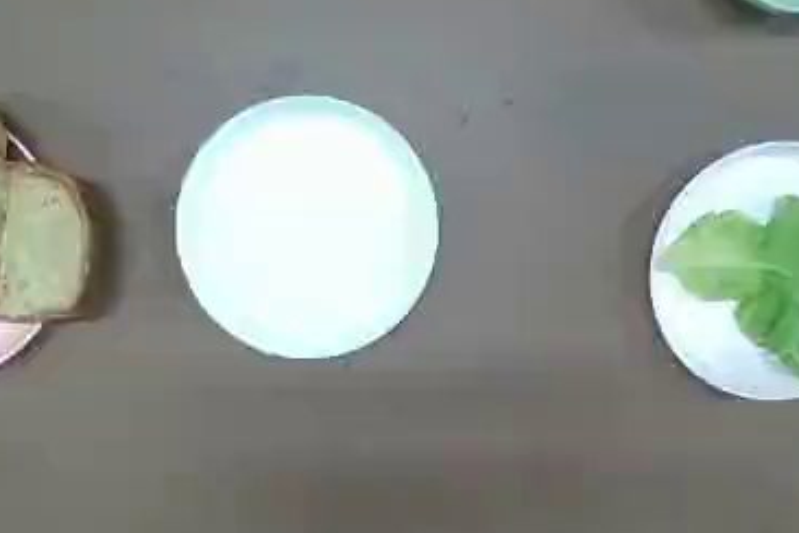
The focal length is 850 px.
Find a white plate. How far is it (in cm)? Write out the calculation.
Location: (749, 178)
Edge pixels: (779, 143), (779, 398)
Size in pixels = 398 - 143 = 255 px
Physical size: about 18.4 cm
Depth = focal length * physical size / size in pixels = 850 * 18.4 / 255 = 61.3 cm
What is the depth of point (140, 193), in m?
0.614
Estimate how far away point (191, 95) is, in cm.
60.5
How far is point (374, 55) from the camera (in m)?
0.601
